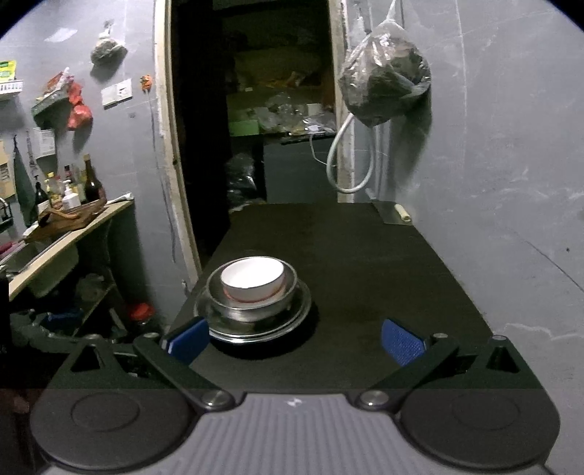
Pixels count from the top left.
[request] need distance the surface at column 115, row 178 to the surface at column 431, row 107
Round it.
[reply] Best guess: 1.27 m.
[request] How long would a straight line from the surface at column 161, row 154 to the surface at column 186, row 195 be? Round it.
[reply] Best guess: 0.23 m.
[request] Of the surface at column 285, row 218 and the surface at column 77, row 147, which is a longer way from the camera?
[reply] The surface at column 77, row 147 is more distant.
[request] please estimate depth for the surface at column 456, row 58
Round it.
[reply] Close to 0.33 m.
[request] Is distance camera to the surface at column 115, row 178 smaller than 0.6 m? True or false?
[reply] False
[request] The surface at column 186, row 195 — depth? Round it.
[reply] I'd estimate 1.17 m.
